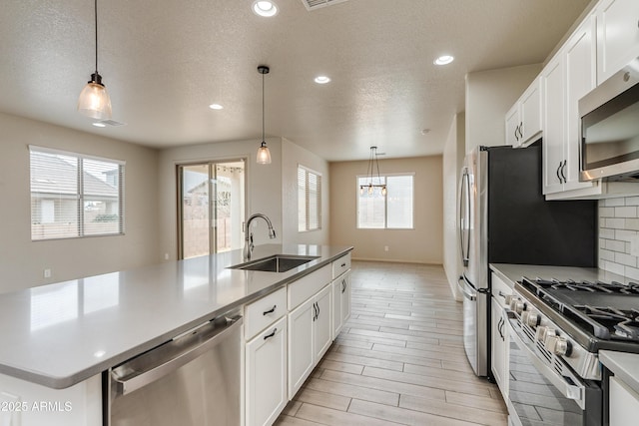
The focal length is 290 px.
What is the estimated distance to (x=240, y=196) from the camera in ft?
19.4

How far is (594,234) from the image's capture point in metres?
2.04

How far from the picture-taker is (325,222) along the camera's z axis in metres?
7.96

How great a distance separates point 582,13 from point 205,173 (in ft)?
19.3

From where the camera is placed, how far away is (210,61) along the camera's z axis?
2.69 m

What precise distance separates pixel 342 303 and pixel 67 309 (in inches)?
89.7

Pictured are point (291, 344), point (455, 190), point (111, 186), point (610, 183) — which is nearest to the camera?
point (610, 183)

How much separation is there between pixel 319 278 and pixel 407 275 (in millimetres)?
4196

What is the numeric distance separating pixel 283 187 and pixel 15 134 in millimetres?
3904

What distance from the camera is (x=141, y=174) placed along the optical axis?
6.07 metres

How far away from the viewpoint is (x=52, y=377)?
709mm

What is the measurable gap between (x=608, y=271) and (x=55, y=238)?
21.7 ft

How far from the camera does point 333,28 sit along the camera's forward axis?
2.24 m

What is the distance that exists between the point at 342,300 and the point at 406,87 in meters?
2.44

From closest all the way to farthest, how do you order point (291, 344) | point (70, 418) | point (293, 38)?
point (70, 418) → point (291, 344) → point (293, 38)

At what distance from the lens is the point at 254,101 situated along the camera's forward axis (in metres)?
3.70

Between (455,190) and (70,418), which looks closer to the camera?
(70,418)

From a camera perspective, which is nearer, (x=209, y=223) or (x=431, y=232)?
(x=209, y=223)

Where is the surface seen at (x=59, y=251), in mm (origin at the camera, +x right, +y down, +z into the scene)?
(-4116, 616, 4664)

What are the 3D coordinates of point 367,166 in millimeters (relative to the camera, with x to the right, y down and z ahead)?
(1308, -1268, 7961)

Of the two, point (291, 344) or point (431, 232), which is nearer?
point (291, 344)

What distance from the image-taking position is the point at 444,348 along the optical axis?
2.84 metres

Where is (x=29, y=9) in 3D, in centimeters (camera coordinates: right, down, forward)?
(-196, -137, 199)
